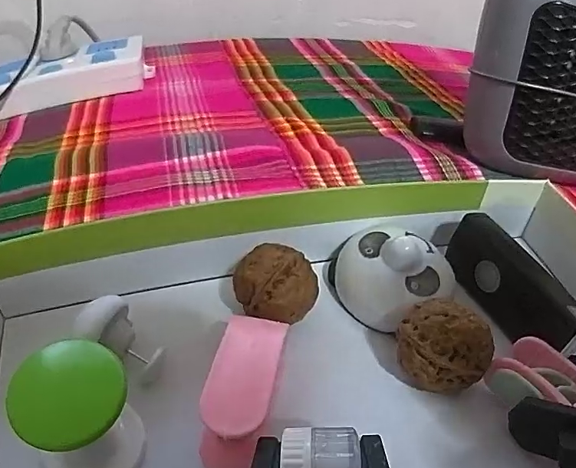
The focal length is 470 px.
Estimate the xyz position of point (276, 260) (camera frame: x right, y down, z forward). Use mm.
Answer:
(-4, 8, 152)

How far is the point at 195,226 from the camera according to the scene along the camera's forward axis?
0.517 ft

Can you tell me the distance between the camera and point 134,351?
14.8 centimetres

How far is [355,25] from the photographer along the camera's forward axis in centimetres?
51.1

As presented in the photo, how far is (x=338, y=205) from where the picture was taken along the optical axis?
6.75 inches

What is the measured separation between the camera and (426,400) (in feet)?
0.46

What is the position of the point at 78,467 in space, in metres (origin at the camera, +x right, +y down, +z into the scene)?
(-0.059, 0.061, 0.108)

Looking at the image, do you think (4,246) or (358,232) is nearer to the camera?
(4,246)

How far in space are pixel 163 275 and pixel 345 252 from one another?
66 millimetres

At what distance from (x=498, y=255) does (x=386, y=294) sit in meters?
0.05

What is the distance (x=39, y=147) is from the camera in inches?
10.24

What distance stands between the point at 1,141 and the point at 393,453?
0.974 ft

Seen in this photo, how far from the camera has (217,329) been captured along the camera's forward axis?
0.517 ft

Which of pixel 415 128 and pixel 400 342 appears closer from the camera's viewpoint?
pixel 400 342

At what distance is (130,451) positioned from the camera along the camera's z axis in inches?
4.59

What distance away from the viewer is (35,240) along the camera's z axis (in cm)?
14.1

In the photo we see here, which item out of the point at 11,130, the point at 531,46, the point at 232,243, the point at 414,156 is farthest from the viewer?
the point at 11,130

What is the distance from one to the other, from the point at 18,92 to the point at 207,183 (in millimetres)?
192

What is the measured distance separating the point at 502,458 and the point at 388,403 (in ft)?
0.14

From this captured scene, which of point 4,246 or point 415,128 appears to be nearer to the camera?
point 4,246

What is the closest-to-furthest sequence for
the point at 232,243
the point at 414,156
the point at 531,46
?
the point at 232,243, the point at 531,46, the point at 414,156

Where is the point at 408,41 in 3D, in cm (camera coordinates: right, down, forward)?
(14.1, -24.3, 53.6)

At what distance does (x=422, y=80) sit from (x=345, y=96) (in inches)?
3.76
